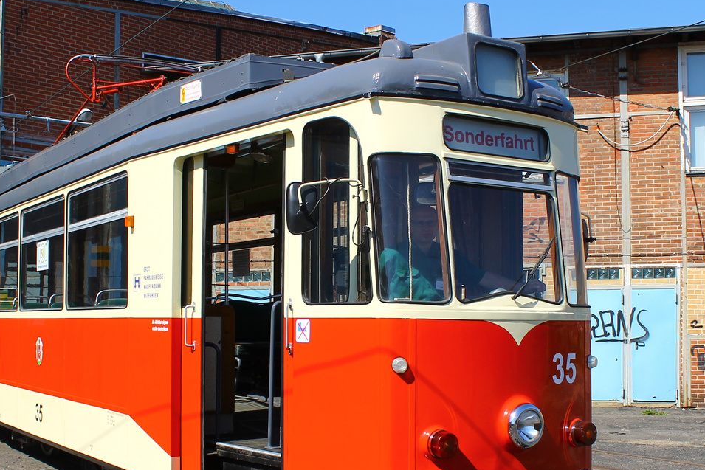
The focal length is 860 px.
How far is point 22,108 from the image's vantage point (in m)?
16.8

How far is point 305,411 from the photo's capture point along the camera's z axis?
4856 millimetres

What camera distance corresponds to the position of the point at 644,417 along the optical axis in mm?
13978

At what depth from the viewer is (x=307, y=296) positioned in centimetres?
492

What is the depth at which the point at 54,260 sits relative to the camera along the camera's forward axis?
7.62 m

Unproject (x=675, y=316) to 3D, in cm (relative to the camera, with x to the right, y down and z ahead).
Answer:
(585, 150, 1566)

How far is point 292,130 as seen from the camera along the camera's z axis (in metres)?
5.04

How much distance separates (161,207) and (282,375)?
5.17 feet

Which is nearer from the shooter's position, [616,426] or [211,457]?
[211,457]

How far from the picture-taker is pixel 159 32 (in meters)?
19.5

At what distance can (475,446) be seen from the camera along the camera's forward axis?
4560 millimetres

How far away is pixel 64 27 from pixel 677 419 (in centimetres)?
1397

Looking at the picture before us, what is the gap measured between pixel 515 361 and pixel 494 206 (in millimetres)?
882

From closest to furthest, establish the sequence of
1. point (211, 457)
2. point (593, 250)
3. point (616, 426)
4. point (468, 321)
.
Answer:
point (468, 321), point (211, 457), point (616, 426), point (593, 250)

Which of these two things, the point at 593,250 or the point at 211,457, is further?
the point at 593,250

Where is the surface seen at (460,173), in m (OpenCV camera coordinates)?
(0.59, -0.33, 4.77)

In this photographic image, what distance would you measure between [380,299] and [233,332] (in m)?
2.08

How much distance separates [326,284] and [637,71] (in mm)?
13199

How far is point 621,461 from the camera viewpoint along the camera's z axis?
9.19 m

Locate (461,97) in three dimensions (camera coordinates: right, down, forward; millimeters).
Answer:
(601, -762, 4848)

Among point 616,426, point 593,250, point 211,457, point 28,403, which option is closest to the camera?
point 211,457

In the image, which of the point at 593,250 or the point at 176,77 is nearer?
the point at 176,77

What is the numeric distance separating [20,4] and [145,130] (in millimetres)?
12553
